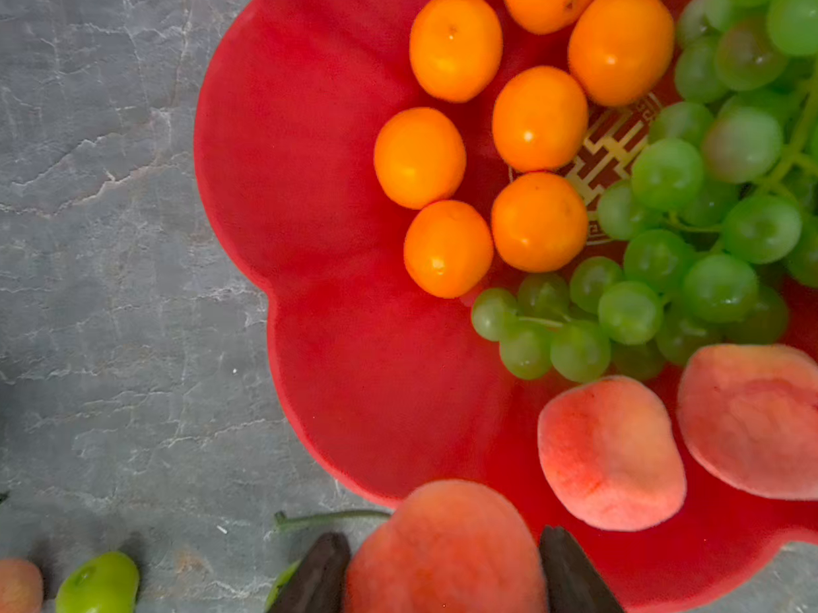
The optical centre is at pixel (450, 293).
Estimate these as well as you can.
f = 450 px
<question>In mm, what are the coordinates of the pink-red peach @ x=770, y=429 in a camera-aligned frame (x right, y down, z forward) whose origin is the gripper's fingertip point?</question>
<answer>79, -22, 11</answer>
